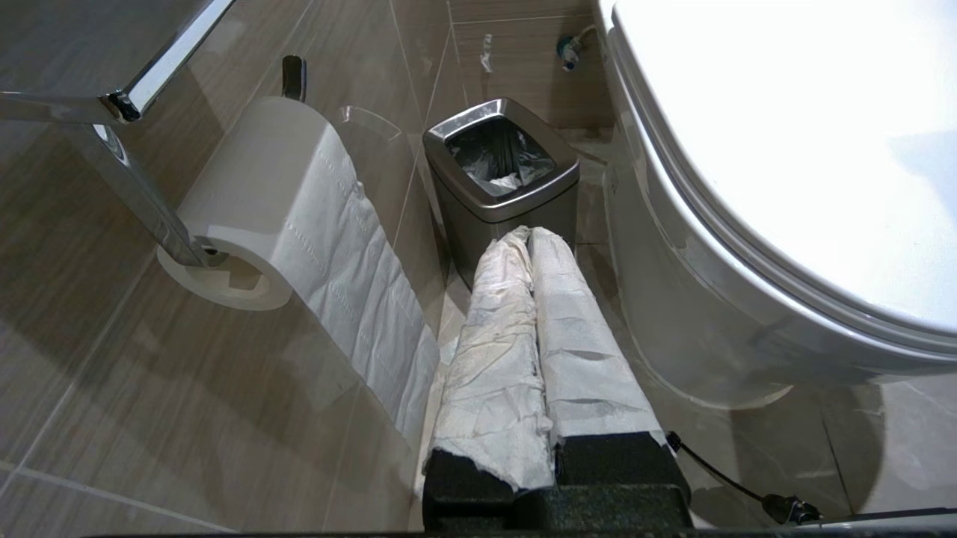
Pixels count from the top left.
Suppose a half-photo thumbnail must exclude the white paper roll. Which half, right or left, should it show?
right

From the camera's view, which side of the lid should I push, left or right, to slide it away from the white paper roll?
left

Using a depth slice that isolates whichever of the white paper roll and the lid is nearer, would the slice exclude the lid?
yes

